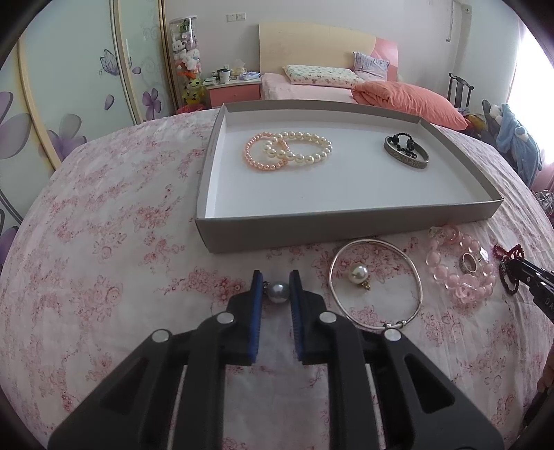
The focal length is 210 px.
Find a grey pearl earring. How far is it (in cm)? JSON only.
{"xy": [279, 293], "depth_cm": 11.7}
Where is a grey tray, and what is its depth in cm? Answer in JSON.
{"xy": [346, 225], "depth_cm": 13.0}
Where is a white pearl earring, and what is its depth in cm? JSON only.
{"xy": [358, 275], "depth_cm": 12.1}
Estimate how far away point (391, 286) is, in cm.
12.4
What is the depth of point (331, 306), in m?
0.118
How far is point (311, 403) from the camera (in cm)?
8.2
